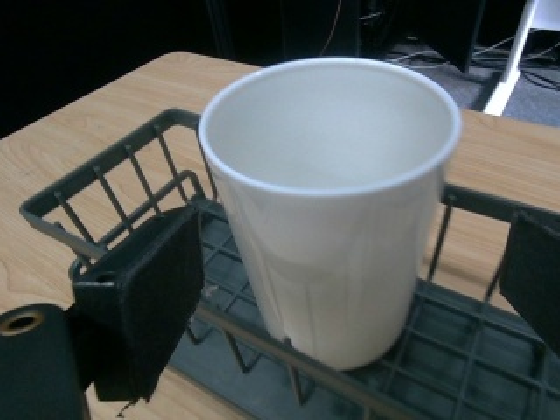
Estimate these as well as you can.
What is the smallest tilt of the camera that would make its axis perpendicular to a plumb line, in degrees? About 43°.
